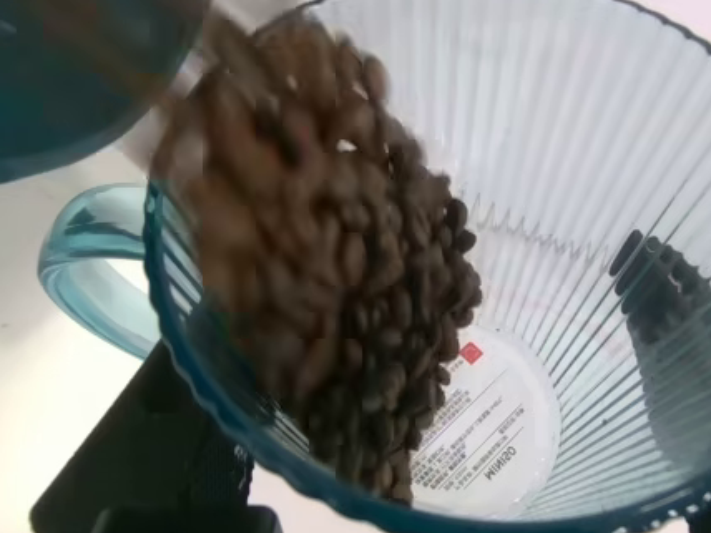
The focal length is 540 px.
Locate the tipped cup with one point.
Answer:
[549, 249]

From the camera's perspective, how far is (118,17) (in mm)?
149

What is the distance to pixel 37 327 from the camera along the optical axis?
0.285 m

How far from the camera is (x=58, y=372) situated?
31.7 cm

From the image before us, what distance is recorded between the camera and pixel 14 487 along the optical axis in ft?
1.046

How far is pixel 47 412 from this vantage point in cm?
32.2

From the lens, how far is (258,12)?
0.911 feet

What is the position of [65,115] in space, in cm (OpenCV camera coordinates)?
(-6.9, -3.6, 13.6)

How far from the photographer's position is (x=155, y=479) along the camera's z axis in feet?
0.238

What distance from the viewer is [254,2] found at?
0.276m
